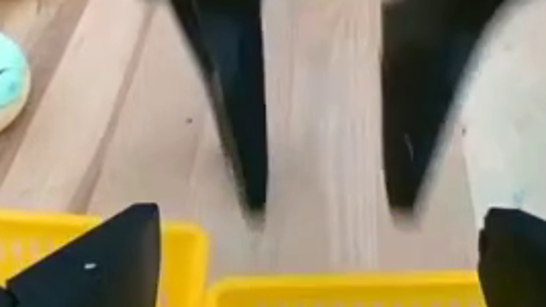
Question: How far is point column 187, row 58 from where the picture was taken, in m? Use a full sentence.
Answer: Point column 187, row 58 sits 0.397 metres from the camera.

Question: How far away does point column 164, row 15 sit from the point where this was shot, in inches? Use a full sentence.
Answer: Along the camera's viewing axis, point column 164, row 15 is 16.7 inches out.

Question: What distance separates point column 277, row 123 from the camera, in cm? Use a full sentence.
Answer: Seen from the camera, point column 277, row 123 lies at a depth of 36.3 centimetres.

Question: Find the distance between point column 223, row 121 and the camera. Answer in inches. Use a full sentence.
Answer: Looking through the camera, point column 223, row 121 is about 6.7 inches away.

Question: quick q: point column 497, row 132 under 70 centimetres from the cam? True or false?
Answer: True

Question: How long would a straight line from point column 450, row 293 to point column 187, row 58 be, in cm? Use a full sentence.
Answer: distance from point column 450, row 293 to point column 187, row 58 is roughly 22.3 centimetres

